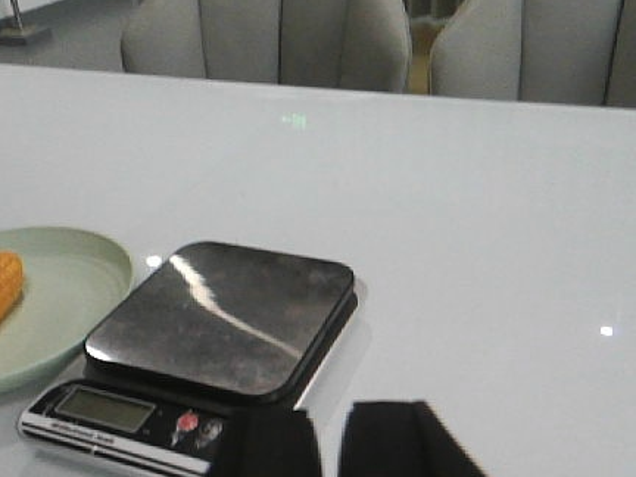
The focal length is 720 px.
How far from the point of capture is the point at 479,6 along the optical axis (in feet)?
3.477

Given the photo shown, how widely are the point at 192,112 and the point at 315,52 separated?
37.9 cm

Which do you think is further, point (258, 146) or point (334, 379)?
point (258, 146)

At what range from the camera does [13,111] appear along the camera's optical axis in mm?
927

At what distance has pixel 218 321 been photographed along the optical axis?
1.465 feet

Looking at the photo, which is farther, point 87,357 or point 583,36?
point 583,36

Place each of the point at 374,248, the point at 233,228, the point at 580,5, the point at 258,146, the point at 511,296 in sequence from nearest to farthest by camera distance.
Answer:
the point at 511,296 < the point at 374,248 < the point at 233,228 < the point at 258,146 < the point at 580,5

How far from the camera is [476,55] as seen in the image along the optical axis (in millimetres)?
1068

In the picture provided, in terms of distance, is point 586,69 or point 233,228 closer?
point 233,228

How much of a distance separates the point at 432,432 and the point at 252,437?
0.99 inches

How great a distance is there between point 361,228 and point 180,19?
0.742 meters

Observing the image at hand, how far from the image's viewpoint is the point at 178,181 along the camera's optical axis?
0.718 metres

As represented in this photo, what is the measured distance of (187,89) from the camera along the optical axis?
0.968m

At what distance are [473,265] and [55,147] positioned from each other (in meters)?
0.501

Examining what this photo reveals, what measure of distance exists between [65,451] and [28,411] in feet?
0.133

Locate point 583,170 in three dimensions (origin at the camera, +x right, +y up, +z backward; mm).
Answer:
(249, 64, -685)

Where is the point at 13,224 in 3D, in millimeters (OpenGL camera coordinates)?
(-275, 12, -657)

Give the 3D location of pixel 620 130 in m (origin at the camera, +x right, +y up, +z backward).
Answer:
(0.314, 0.112, -0.762)

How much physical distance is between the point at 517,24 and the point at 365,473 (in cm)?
107.9

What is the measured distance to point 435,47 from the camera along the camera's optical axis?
3.495 feet

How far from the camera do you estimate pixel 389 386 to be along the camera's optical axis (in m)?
0.443

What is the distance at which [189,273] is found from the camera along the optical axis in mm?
496

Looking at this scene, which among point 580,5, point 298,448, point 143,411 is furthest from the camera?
point 580,5
